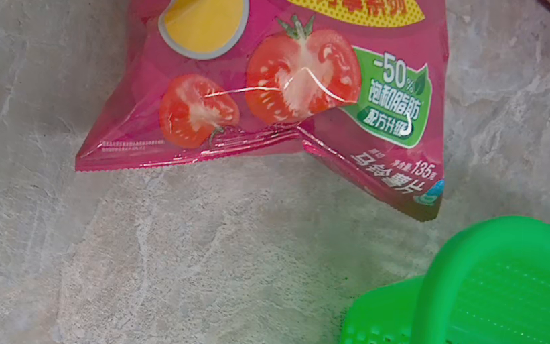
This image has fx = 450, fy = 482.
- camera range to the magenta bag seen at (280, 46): 21.7 centimetres
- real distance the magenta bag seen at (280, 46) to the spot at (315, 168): 12.6 centimetres
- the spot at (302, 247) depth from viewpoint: 31.3 centimetres
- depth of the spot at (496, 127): 44.2 centimetres
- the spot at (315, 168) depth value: 33.1 centimetres
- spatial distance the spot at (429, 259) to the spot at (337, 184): 9.5 centimetres
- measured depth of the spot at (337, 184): 33.9 centimetres
